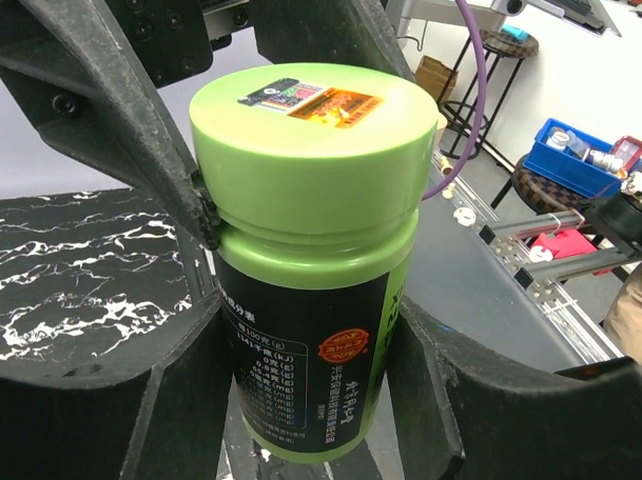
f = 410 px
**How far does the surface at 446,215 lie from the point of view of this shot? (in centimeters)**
82.0 centimeters

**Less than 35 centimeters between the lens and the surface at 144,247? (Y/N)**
N

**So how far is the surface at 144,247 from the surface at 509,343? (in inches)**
22.4 inches

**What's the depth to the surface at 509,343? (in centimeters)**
62.7 centimeters

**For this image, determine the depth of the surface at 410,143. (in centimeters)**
6.9 centimeters

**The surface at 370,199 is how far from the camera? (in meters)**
0.071 meters

